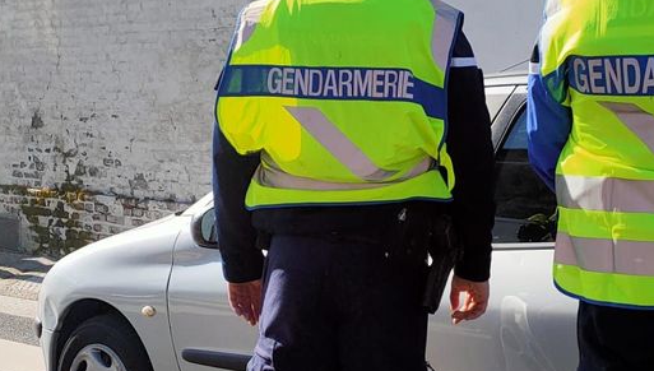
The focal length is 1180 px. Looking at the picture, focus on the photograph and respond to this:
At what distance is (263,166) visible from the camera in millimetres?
3063

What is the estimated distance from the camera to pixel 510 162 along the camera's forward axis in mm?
3547

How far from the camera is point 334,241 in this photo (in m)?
2.88

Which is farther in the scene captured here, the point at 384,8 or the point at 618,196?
the point at 384,8

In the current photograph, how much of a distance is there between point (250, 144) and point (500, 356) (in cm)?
93

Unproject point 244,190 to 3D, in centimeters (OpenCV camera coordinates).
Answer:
(-22, 1, 309)

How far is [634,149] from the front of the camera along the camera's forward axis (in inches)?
95.8

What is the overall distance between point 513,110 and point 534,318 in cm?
71

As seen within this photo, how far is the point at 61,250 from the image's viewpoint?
11446 millimetres

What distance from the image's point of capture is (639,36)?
240 cm

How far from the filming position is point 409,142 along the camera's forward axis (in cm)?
288

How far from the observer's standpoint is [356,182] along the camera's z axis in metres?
2.89

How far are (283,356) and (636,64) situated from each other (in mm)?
1111

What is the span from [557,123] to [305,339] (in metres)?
0.81

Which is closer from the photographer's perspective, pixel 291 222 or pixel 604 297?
pixel 604 297

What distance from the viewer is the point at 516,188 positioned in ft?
11.5

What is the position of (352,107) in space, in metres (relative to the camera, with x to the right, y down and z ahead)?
(0.06, -0.19, 2.88)

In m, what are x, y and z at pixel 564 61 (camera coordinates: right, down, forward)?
(0.51, -0.27, 2.53)

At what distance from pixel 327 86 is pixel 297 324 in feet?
1.93

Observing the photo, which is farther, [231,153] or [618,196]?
[231,153]

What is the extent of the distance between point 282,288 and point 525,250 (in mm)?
818
